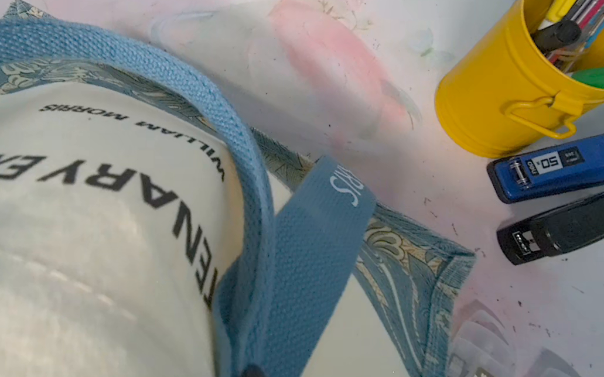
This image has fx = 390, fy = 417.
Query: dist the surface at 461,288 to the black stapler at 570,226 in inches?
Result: 3.6
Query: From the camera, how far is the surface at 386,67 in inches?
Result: 16.6
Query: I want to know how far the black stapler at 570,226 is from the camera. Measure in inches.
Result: 14.2
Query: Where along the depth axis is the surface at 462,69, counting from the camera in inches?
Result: 15.1
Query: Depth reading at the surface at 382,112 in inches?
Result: 16.0
